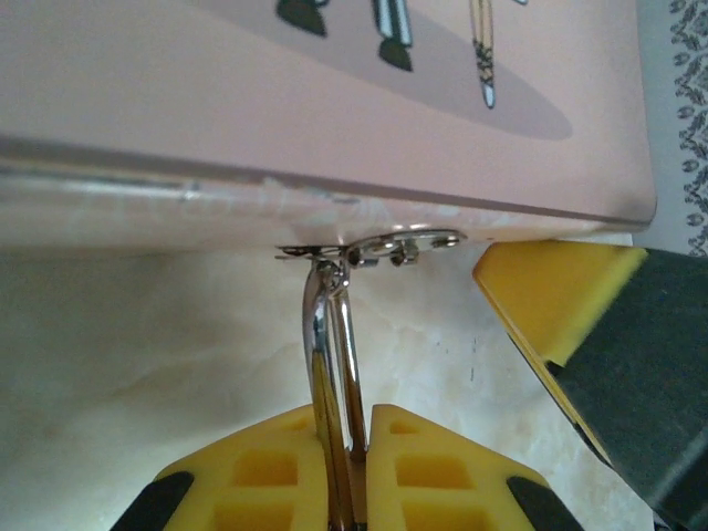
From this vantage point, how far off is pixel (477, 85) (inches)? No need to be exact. 3
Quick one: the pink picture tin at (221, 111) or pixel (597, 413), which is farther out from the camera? pixel (597, 413)
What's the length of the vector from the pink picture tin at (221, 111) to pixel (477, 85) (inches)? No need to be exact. 2
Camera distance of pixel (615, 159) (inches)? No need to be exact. 4
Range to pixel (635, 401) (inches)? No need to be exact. 4
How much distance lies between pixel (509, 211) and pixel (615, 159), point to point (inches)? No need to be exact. 2
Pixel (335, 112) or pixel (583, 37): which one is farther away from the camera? pixel (583, 37)
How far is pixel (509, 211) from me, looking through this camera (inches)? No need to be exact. 3
